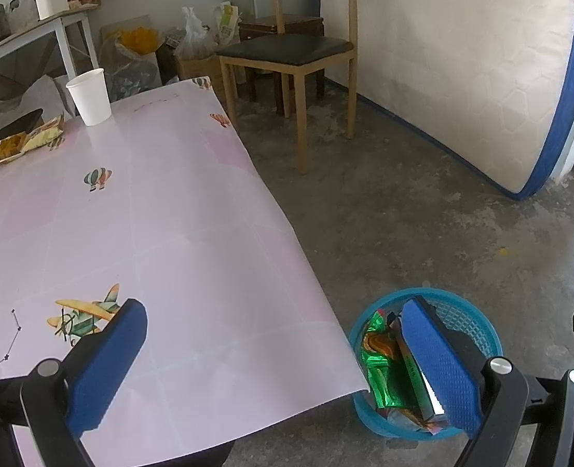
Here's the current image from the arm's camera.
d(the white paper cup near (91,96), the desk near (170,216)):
33.8 cm
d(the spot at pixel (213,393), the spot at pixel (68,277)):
15.9 cm
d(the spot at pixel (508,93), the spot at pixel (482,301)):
68.5 cm
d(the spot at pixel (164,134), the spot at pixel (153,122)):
6.0 cm
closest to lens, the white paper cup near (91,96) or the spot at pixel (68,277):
The spot at pixel (68,277)
